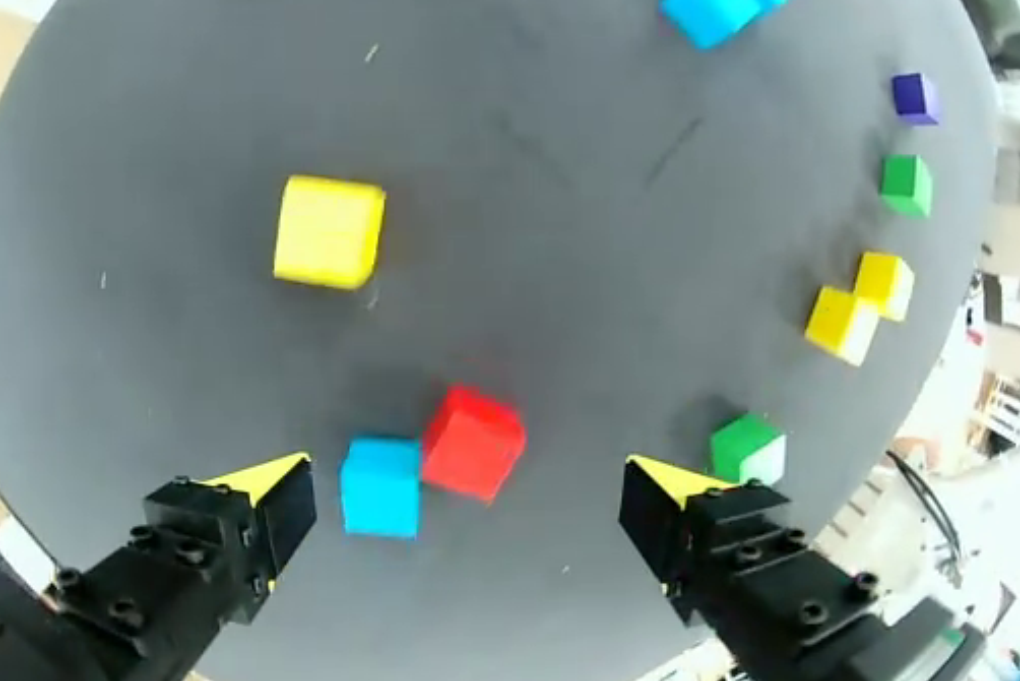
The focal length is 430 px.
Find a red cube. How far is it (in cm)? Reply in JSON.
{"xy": [476, 434], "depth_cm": 15.0}
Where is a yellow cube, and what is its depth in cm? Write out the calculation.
Pixel: (328, 236)
Edge pixels: (321, 285), (336, 182)
Size in pixels = √((336 − 321)² + (285 − 182)²) = 104 px
True size ≈ 3.4 cm
Distance = focal length × true size / size in pixels = 430 × 3.4 / 104 = 14.1 cm
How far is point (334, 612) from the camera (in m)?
0.20
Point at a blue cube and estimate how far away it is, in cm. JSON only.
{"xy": [380, 468], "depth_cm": 15.9}
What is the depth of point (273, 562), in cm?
7.4
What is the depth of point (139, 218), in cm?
15.4
